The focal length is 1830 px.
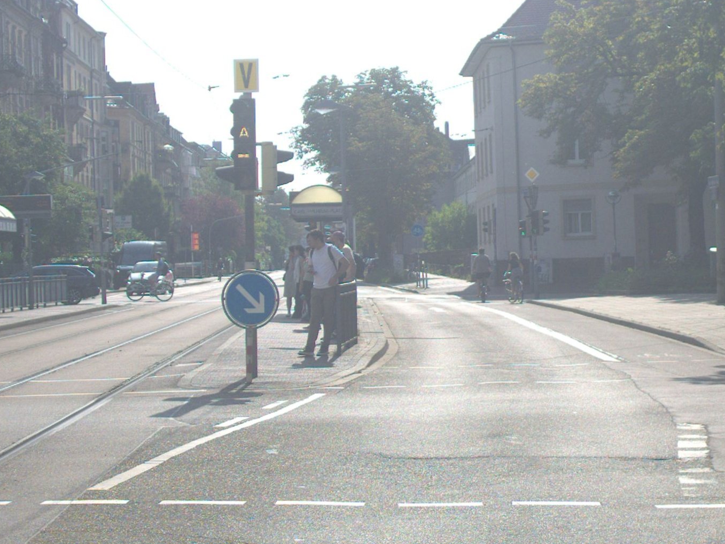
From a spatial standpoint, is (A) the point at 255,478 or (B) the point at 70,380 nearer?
(A) the point at 255,478

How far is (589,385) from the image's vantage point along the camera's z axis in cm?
2091

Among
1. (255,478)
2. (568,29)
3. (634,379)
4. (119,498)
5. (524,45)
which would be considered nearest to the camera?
(119,498)

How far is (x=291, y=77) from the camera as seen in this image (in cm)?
2171

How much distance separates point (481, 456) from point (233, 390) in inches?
284

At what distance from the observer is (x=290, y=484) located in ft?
39.0

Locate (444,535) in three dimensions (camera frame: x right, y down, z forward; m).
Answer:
(0.43, 1.36, 9.56)

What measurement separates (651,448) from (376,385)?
7219 millimetres

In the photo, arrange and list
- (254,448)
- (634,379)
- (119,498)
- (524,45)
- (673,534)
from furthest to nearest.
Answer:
(524,45) > (634,379) > (254,448) > (119,498) > (673,534)

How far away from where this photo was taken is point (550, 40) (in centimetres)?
7593

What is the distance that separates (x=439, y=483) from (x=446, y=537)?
2.35 meters

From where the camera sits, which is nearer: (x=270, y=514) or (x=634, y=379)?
(x=270, y=514)

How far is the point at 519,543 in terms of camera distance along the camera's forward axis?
9396 mm

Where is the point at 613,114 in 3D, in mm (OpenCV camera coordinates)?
(9303, -5793, 67577)

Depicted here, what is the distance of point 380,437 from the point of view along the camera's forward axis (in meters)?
14.8

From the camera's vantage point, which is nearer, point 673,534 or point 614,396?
point 673,534

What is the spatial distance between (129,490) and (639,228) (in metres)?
64.7

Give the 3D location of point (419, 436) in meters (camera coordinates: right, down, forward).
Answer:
(0.47, 1.34, 15.09)

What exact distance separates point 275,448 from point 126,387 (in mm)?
7304

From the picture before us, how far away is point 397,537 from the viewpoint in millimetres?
9551

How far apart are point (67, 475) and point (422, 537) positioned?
3683 mm

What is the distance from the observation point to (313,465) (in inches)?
511

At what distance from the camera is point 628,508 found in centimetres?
1075
